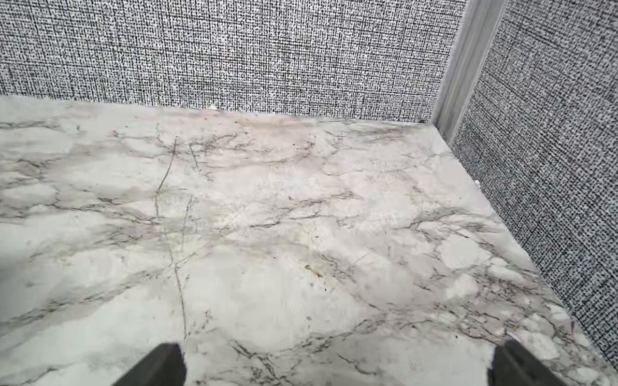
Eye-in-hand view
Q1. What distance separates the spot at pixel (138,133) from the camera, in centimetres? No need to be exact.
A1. ~44 cm

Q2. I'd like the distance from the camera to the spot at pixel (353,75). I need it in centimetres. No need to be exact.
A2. ~51 cm

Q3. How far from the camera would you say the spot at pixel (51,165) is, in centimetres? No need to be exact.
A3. ~38 cm

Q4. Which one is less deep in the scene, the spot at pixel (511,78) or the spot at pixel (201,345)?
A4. the spot at pixel (201,345)

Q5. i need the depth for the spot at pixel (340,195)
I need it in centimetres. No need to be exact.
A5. ~39 cm

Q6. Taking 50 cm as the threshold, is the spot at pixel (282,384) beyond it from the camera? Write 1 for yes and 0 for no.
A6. 0

